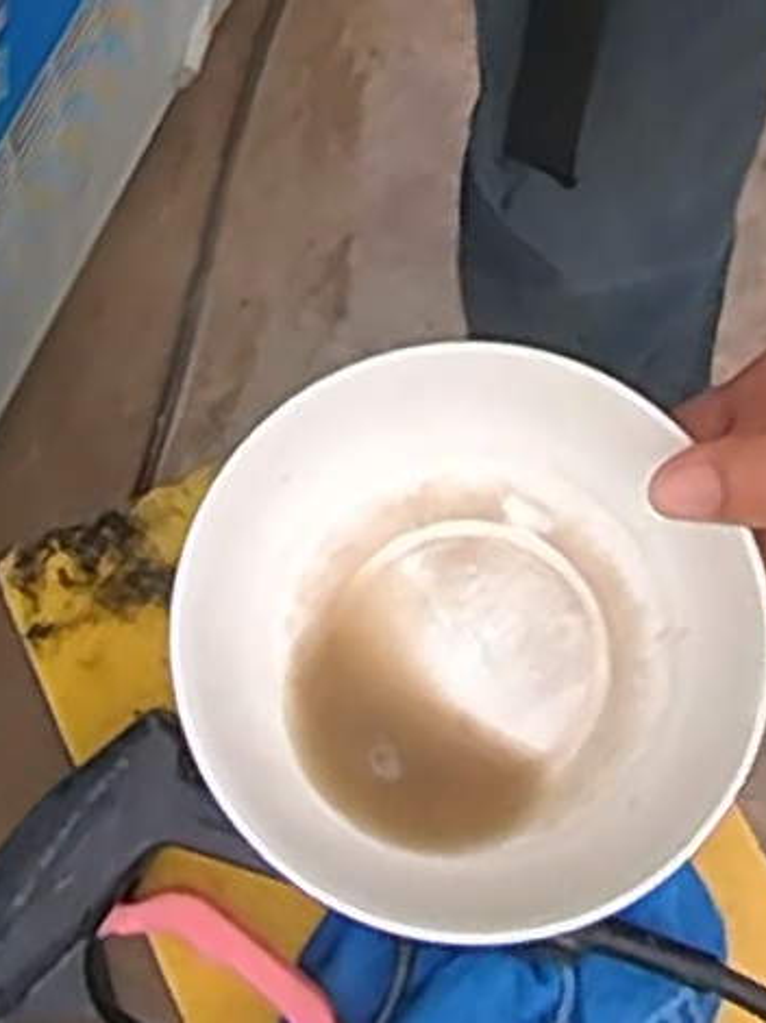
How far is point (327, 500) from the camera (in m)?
0.37
